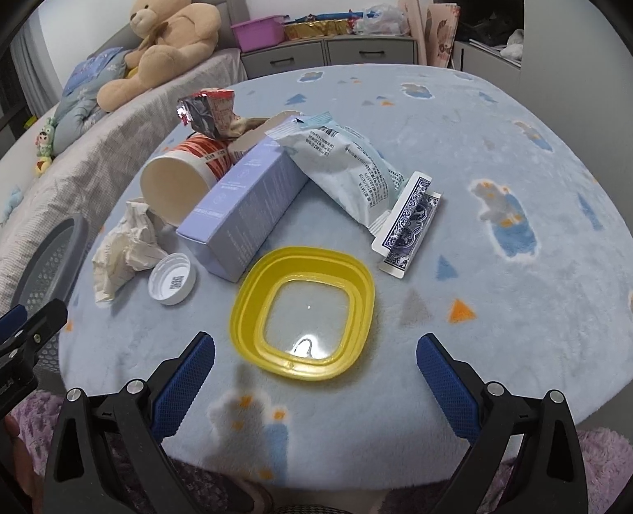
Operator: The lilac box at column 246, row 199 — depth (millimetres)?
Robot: 145 millimetres
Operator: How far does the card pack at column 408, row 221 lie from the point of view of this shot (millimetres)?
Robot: 154 millimetres
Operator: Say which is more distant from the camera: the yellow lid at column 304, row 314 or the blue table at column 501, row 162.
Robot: the blue table
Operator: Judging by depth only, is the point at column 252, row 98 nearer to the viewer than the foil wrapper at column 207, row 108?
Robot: no
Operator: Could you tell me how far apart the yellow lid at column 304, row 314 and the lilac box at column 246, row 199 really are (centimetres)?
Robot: 7.6 centimetres
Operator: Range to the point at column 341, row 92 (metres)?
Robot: 0.341 metres
